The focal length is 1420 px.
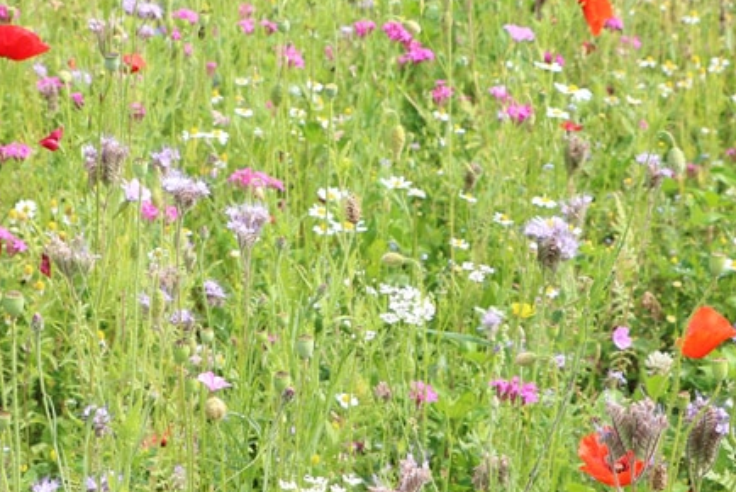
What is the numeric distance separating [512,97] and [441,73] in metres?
0.58

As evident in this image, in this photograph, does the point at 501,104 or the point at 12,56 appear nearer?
the point at 12,56

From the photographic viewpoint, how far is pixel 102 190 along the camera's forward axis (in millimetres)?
2268

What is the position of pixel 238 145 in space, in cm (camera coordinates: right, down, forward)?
(-31, -24, 334)

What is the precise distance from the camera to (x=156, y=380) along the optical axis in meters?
2.21

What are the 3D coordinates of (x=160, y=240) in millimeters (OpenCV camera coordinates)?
(-353, -10, 2396)

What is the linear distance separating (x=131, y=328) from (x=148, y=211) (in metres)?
0.64

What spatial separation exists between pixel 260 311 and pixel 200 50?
46.5 inches

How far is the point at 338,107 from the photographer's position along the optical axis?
3569mm

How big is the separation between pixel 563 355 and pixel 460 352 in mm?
604

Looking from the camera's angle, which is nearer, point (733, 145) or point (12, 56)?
point (12, 56)

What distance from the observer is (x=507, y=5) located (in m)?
4.27

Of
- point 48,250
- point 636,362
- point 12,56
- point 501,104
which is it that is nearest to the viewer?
point 48,250

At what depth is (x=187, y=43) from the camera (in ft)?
11.7

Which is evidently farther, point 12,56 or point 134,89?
point 134,89

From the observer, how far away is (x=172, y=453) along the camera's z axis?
7.13 feet

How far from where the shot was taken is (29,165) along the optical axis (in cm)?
311

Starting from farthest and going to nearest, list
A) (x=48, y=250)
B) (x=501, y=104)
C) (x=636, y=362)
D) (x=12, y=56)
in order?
(x=501, y=104) > (x=636, y=362) > (x=12, y=56) > (x=48, y=250)

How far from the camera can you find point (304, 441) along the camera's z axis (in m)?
2.09

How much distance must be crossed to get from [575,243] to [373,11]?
6.97 feet

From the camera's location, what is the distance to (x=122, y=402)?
222 cm

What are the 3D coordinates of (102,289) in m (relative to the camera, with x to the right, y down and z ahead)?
(-0.47, 0.08, 2.50)

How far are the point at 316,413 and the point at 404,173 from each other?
124cm
